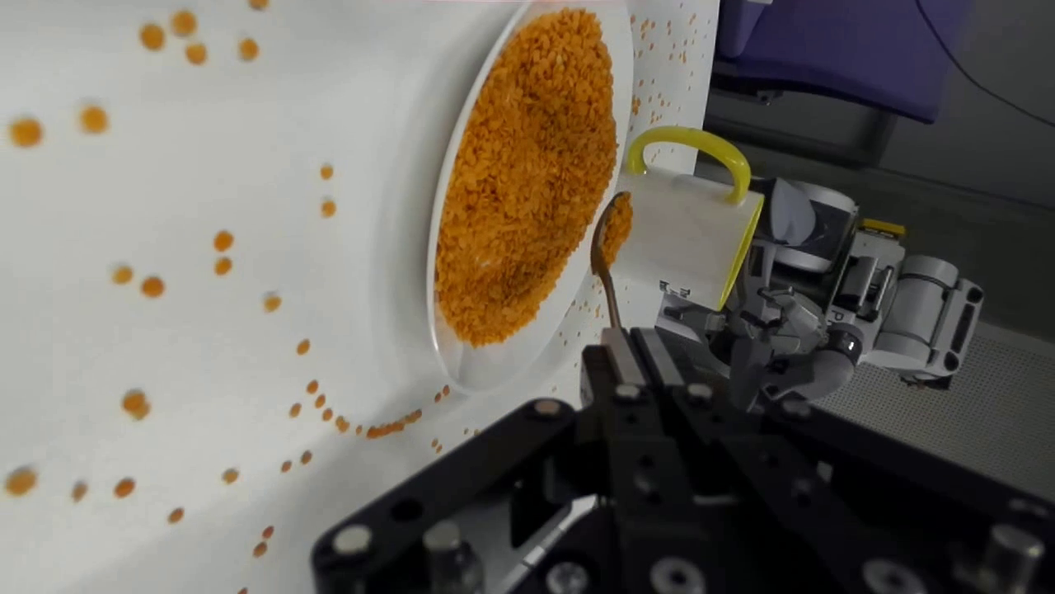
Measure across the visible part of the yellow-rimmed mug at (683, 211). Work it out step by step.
Real size: about 9.8 cm
Endpoints: (657, 284), (711, 134)
Apparent size = sqrt((711 - 657)^2 + (284 - 134)^2) = 159 px
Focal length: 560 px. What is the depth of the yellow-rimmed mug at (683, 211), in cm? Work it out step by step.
Depth = focal length * real size / apparent size = 560 * 9.8 / 159 = 34.5 cm
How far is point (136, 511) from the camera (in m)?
0.134
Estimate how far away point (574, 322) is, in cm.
42.3
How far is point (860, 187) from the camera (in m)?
2.376
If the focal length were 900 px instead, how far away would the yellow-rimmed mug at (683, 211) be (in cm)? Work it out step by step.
Depth = focal length * real size / apparent size = 900 * 9.8 / 159 = 55.5 cm
